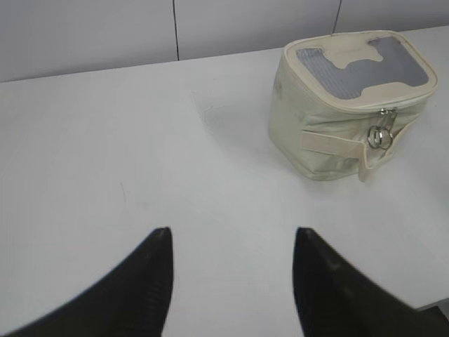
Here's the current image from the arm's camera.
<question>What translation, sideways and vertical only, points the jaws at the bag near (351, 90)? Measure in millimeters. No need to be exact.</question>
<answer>The move is 143 mm right and 3 mm up.</answer>
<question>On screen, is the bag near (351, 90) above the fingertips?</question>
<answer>Yes.</answer>
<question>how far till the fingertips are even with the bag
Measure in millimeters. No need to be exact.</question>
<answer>Something like 305 mm.</answer>
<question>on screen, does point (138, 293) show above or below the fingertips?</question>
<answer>In the 2D image, point (138, 293) is below the fingertips.</answer>
